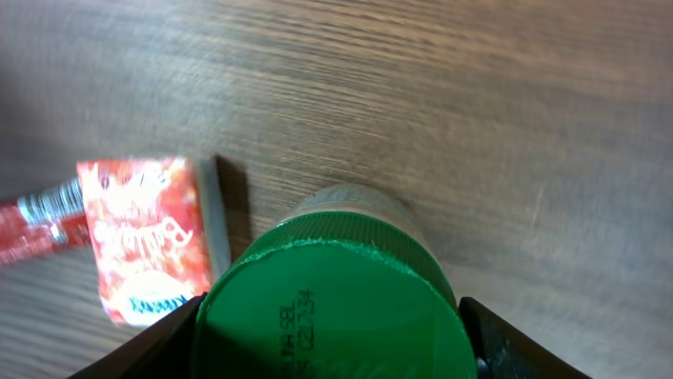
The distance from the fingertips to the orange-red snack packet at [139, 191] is 9.4 cm.
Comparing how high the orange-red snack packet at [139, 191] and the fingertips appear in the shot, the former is higher.
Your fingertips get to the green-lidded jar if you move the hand 0.0 cm left, 1.8 cm up and 1.6 cm back.
